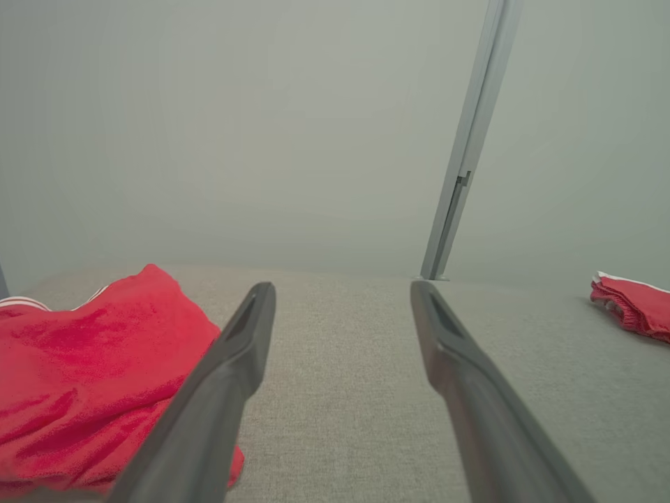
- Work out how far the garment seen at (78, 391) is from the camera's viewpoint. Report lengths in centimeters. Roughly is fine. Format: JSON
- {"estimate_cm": 20}
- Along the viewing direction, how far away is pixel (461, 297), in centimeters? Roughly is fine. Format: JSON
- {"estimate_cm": 47}
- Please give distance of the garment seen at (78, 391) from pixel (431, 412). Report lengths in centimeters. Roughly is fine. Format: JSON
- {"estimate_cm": 24}
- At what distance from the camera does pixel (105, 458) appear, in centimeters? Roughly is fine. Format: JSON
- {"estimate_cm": 18}
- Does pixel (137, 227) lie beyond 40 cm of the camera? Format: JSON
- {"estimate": true}
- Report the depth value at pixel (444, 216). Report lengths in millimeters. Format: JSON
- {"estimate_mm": 797}
